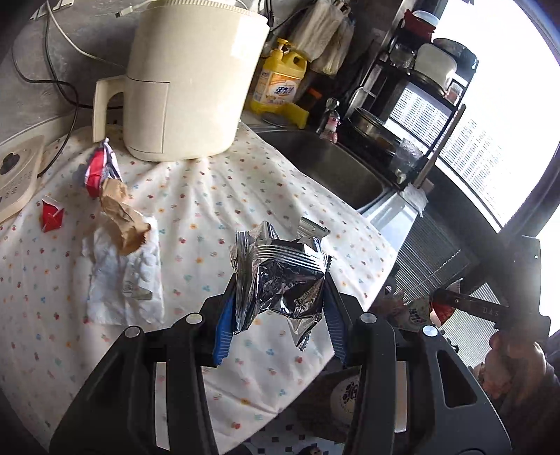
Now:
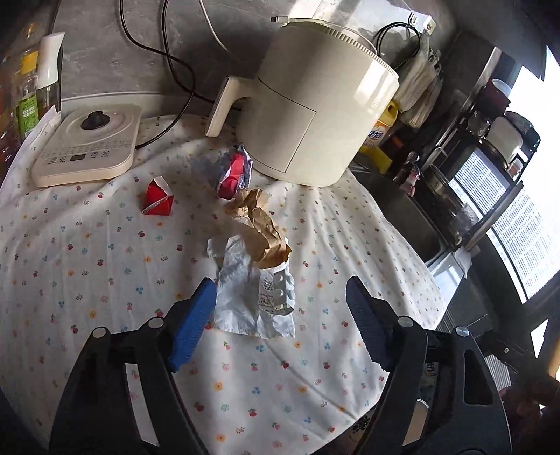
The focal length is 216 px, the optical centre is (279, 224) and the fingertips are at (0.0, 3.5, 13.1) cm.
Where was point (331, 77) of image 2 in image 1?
[180, 43]
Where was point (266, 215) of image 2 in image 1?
[115, 201]
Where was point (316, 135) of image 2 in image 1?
[185, 105]
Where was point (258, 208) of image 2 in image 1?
[105, 197]
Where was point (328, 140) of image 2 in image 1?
[204, 107]
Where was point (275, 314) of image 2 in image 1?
[142, 300]
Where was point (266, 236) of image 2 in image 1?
[118, 222]
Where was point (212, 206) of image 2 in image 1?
[92, 207]
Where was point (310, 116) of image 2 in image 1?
[165, 89]
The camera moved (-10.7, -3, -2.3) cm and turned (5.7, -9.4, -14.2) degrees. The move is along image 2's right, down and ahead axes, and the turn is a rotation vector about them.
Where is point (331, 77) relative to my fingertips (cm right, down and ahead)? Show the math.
Match in image 1: (180, 43)
Lens distortion: too large to triangulate
Depth ≈ 22.6 cm
Right of the camera ≈ 6.7 cm
Down from the camera ≈ -19.0 cm
Offset = (right, down, depth) − fingertips = (6.7, -19.0, 22.6) − (0.0, 3.5, 13.1) = (6.7, -22.5, 9.5) cm
Between the fingers? no
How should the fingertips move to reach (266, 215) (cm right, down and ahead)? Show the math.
Match in image 1: (115, 201)
Lens distortion: too large to triangulate
Depth ≈ 20.7 cm
Right of the camera = (x − centre x) × depth ÷ focal length = (266 − 279) × 20.7 ÷ 216 = -1.2 cm
Down from the camera = (y − centre y) × depth ÷ focal length = (215 − 224) × 20.7 ÷ 216 = -0.9 cm
Offset = (right, down, depth) − fingertips = (-1.2, -0.9, 20.7) − (0.0, 3.5, 13.1) = (-1.2, -4.4, 7.6) cm
Between the fingers? no
